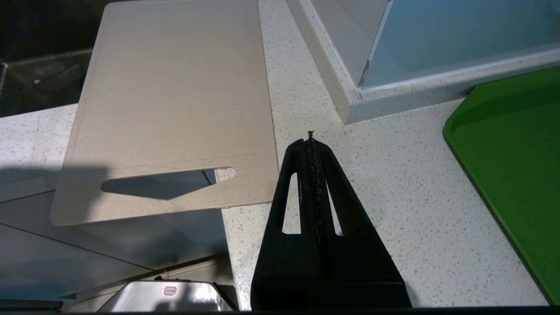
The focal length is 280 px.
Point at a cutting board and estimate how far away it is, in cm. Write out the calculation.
Pixel: (173, 116)
Edge pixels: (76, 115), (268, 94)
Apparent span = sqrt((268 - 76)**2 + (115 - 94)**2) = 193 px
Actual span ~ 24.8 cm
Distance = focal length * actual span / apparent span = 280 * 24.8 / 193 = 36.0 cm
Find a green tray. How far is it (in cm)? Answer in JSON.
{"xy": [502, 125], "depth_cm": 34.7}
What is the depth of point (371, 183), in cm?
31.1
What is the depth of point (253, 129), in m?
0.341
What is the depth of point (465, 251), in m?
0.277
